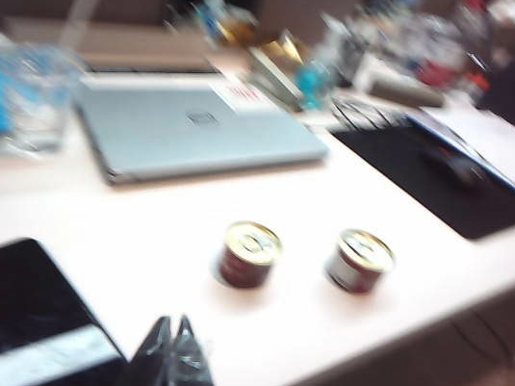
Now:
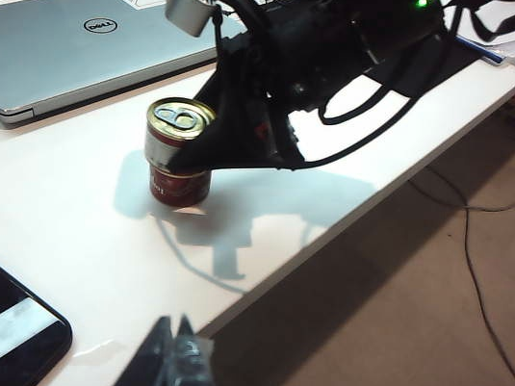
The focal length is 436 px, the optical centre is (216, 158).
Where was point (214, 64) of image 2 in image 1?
[294, 167]
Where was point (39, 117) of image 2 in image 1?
[141, 182]
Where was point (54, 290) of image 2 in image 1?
[122, 335]
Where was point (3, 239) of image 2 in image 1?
[90, 279]
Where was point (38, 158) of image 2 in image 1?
[129, 217]
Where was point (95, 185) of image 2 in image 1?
[172, 252]
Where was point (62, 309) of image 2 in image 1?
[125, 354]
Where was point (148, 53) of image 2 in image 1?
[237, 148]
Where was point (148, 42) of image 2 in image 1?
[239, 139]
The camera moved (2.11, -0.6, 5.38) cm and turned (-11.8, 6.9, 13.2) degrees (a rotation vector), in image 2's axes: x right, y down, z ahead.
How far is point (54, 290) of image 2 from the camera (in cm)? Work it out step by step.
In image 1: (122, 335)
Lens distortion: small
Corrected for the turn = (122, 335) rotated by (11.8, -6.9, -13.2) degrees = (106, 263)
Shift in x = 106 - 54 = 52 px
Pixels from centre = 106 - 216 = -110 px
Depth = (focal length × move right - pixels from centre × move ahead) / shift = (436 × 2.11 - (-110) × 5.38) / 52 = (919.96 - (-591.8)) / 52 = 1511.76 / 52 = 29.1 cm
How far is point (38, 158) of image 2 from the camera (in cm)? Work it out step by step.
In image 1: (129, 217)
Lens distortion: small
Corrected for the turn = (129, 217) rotated by (11.8, -6.9, -13.2) degrees = (80, 153)
Shift in x = 80 - 38 = 42 px
Pixels from centre = 80 - 216 = -136 px
Depth = (focal length × move right - pixels from centre × move ahead) / shift = (436 × 2.11 - (-136) × 5.38) / 42 = (919.96 - (-731.68)) / 42 = 1651.64 / 42 = 39.3 cm
